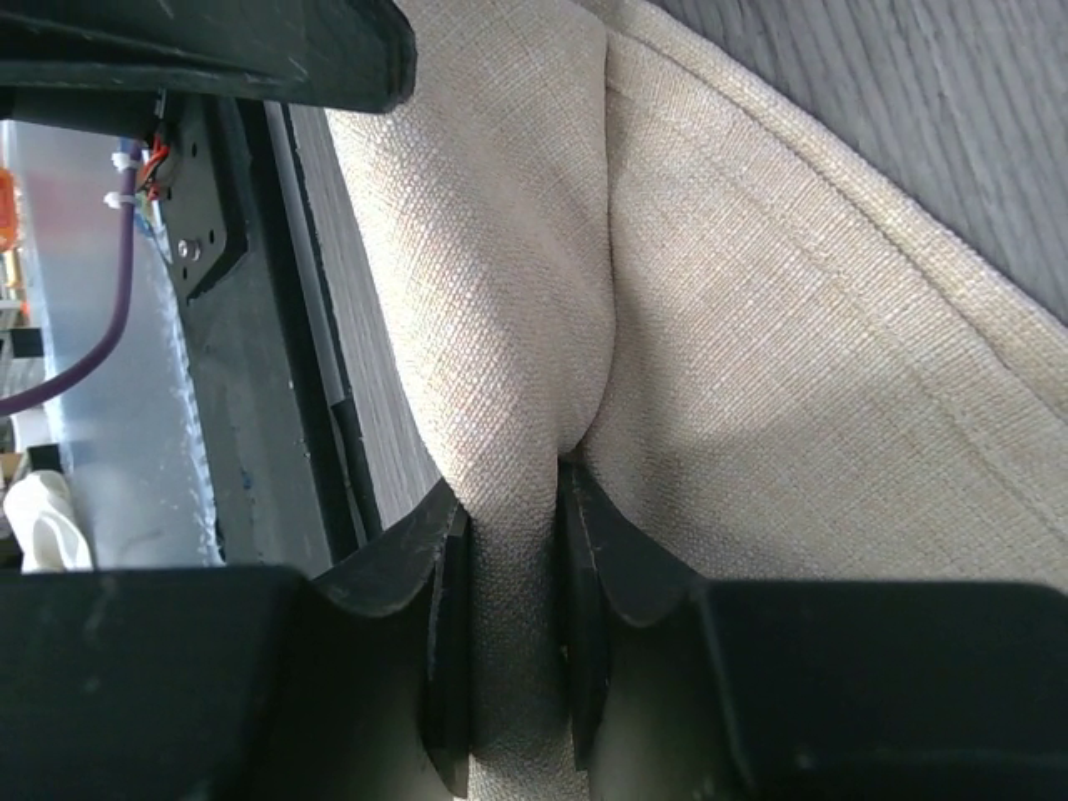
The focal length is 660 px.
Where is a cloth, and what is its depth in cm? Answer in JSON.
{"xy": [636, 267], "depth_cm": 13.4}
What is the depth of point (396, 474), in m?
0.208
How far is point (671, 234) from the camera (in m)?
0.128
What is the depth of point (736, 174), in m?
0.117
